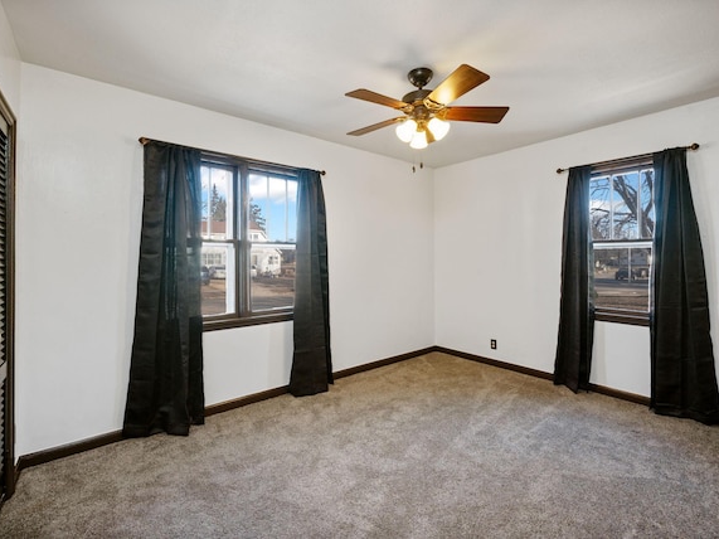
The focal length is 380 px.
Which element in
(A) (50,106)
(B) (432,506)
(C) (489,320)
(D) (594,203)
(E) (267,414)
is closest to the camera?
(B) (432,506)

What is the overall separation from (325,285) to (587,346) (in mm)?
2599

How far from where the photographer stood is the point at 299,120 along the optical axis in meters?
3.39

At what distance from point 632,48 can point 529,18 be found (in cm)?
80

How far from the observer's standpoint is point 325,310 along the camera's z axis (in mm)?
3804

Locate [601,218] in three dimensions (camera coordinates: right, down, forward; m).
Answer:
(2.38, -0.50, 3.77)

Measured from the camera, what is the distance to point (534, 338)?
4.20 m

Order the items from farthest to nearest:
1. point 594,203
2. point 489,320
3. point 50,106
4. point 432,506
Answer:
point 489,320 → point 594,203 → point 50,106 → point 432,506

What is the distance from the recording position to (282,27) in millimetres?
2044

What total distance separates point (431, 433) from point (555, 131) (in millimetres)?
3039

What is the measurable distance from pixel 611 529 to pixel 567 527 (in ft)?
0.67

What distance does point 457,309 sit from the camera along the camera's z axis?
493 centimetres

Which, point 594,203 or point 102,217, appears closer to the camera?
point 102,217

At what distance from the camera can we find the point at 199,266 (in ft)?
9.70

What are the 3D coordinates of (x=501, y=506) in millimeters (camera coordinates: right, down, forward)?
(757, 1266, 2038)

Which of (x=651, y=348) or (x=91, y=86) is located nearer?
(x=91, y=86)

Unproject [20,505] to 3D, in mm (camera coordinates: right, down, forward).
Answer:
(-1811, 1262, 2019)

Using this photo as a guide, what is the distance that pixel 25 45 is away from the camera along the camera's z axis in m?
2.20

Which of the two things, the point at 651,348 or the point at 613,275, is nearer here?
the point at 651,348

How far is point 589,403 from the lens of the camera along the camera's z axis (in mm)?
3432

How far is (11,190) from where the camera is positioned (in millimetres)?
2181

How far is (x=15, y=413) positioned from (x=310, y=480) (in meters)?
1.87

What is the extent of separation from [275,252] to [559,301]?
295 cm
